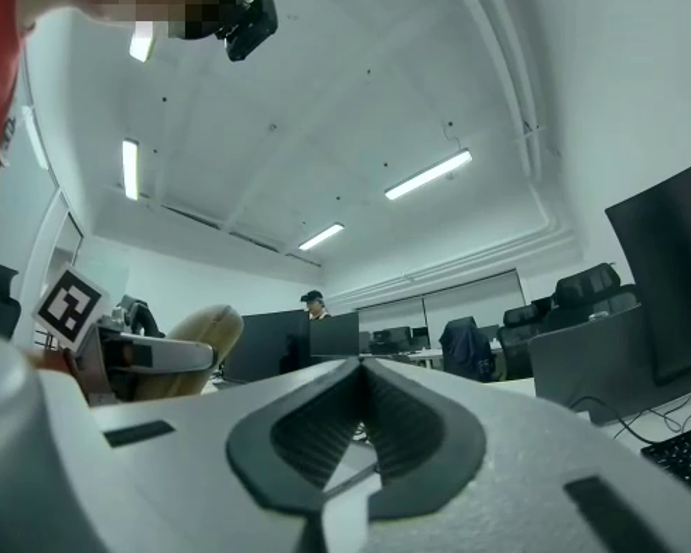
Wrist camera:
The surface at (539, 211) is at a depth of 7 feet.
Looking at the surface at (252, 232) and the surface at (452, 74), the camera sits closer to the surface at (452, 74).
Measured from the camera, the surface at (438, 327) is 11 feet away.
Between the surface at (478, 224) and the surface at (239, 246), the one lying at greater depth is the surface at (239, 246).
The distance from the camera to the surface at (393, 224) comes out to 14 feet.
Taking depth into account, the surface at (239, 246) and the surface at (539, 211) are 18 feet apart.
